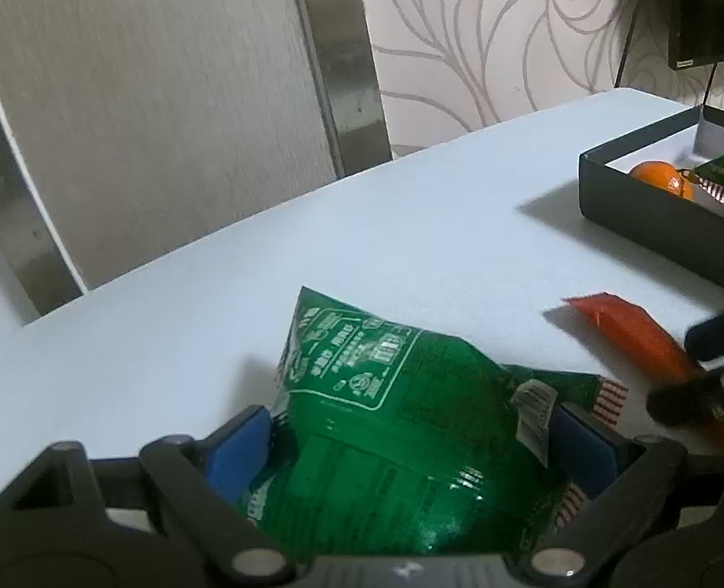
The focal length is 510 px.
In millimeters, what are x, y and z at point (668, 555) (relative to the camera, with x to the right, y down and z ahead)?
(41, 36, 54)

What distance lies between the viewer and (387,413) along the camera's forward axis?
0.443 feet

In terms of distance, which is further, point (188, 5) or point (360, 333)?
point (188, 5)

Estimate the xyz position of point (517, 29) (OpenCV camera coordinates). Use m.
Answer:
(0.183, -0.325, 0.544)

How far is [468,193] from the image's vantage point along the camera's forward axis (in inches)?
14.05

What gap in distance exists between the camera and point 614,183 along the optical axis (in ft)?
0.857

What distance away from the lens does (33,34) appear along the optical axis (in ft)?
1.033

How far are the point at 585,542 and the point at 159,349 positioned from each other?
27.0 centimetres

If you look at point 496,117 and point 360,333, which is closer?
point 360,333

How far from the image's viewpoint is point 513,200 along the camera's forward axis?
33.7cm

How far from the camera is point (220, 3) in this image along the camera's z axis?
1.216ft

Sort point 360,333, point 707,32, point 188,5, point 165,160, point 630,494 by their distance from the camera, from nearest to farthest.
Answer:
1. point 630,494
2. point 360,333
3. point 188,5
4. point 165,160
5. point 707,32

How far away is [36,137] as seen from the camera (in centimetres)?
36.0

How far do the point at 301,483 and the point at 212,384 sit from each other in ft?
0.459

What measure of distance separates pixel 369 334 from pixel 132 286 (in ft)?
0.863

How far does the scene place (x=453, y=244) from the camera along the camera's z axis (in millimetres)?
307

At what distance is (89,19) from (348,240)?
288 mm

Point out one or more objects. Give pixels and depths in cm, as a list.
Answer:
- smooth matt table (402, 226): 33.7 cm
- glossy crinkled green foil bag (402, 419): 13.3 cm
